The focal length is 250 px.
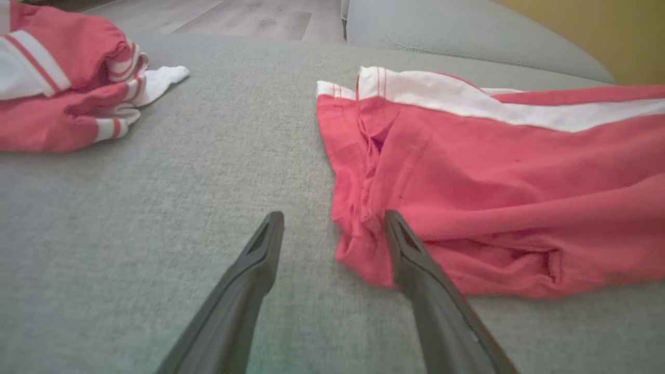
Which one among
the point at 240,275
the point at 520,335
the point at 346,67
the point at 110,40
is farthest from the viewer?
the point at 346,67

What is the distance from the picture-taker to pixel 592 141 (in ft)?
0.52

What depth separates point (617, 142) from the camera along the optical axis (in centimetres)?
15.3

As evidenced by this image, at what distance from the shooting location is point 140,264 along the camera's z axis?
4.08 inches

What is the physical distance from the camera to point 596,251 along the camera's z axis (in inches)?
4.10

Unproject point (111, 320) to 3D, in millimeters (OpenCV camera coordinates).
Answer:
(-83, 45, 91)

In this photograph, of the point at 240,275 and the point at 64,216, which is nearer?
the point at 240,275

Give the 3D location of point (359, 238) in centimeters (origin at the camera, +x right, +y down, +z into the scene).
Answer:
(1.1, 1.6, 10.5)

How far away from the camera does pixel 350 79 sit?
0.22 meters

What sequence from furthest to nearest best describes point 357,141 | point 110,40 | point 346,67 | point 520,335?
point 346,67 → point 110,40 → point 357,141 → point 520,335

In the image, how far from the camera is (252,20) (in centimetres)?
166.1

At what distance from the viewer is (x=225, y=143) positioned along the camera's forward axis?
15.2 cm

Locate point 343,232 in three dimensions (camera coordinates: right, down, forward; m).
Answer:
(0.004, 0.015, 0.114)

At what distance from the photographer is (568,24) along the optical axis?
705 millimetres

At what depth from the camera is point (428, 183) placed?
0.12 metres

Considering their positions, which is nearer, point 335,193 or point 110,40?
point 335,193

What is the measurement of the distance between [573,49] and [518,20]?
0.17 m

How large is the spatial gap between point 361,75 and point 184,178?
0.416ft

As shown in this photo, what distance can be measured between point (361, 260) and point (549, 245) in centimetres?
8.2

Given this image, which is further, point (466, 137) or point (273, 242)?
point (466, 137)

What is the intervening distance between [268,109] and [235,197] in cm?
8.1

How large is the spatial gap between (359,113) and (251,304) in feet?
0.43

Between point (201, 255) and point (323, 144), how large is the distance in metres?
0.09
